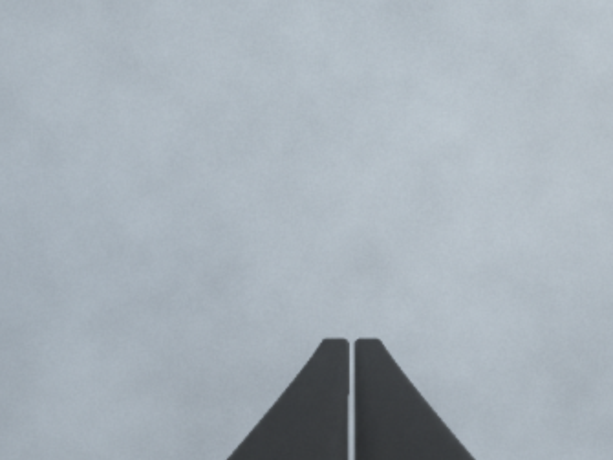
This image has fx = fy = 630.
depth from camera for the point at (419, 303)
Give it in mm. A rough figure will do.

206

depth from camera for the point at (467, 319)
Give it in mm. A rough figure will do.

206

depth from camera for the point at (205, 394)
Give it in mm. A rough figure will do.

217

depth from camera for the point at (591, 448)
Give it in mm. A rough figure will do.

214

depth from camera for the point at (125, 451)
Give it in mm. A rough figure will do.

224

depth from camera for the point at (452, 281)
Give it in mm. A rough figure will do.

204

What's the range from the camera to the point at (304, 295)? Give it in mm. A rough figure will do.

208

